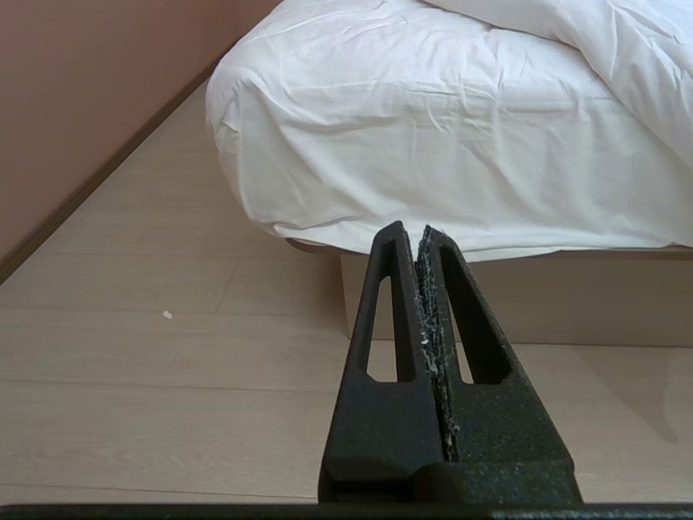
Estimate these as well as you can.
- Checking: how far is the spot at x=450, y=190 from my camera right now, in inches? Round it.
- 26 inches
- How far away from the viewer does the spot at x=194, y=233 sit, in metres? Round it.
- 1.30 metres
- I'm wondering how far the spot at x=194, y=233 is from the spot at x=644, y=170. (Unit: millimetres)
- 1073 millimetres
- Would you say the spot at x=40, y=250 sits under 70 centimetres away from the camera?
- no
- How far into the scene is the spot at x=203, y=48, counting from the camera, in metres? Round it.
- 2.25 metres
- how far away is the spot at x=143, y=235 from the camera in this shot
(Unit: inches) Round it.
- 52 inches
